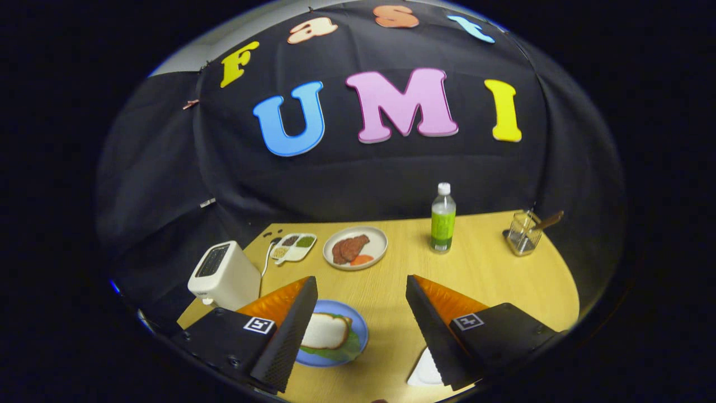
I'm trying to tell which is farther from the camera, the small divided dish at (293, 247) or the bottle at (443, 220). The small divided dish.
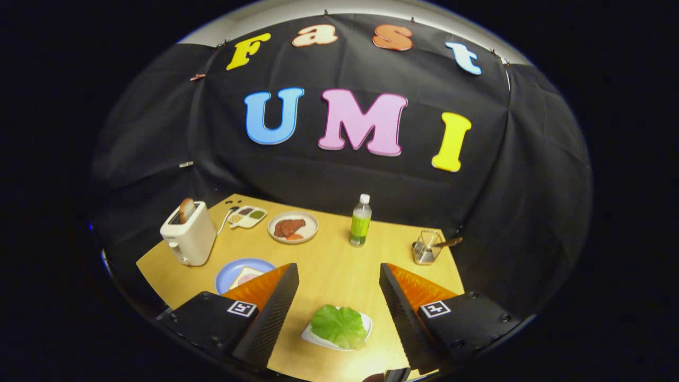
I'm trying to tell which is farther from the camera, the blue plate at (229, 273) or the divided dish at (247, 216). The divided dish.
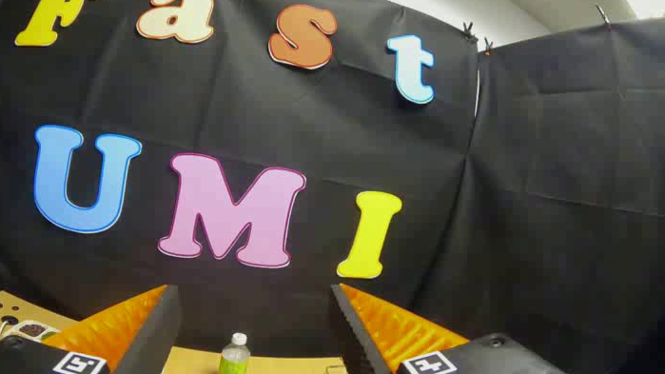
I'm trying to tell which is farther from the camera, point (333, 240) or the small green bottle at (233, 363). Point (333, 240).
